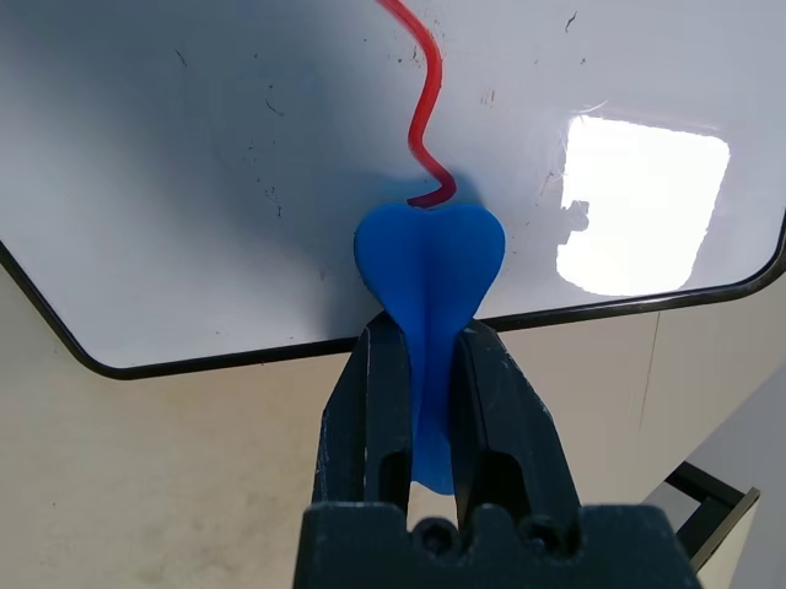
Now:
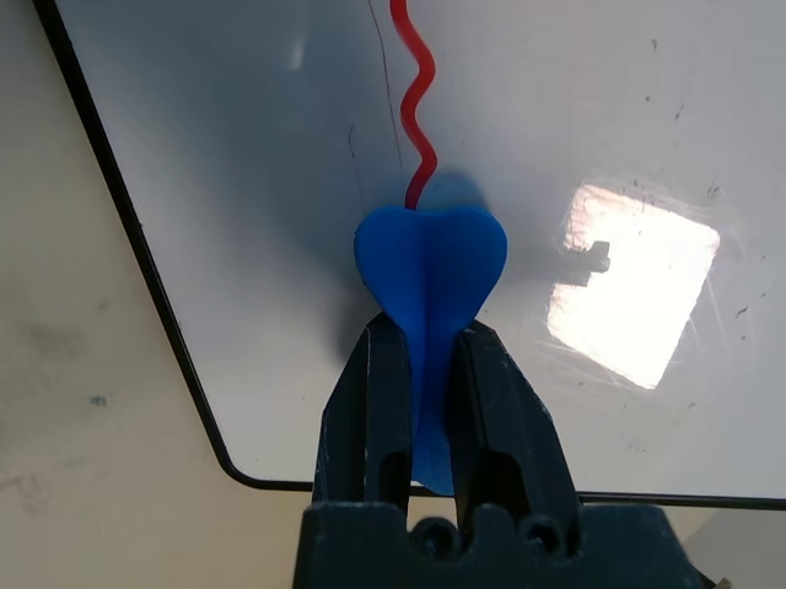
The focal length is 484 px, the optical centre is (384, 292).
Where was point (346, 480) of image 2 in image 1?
on the gripper
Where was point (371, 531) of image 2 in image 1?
on the gripper
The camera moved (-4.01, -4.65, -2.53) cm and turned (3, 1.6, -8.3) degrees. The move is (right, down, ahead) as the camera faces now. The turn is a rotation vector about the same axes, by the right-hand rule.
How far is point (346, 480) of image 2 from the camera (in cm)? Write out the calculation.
Match in image 1: it moves with the camera, so can't triangulate
Depth ~ 7.5 cm
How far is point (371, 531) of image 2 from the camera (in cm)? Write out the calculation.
Match in image 1: it moves with the camera, so can't triangulate
Depth ~ 6.0 cm
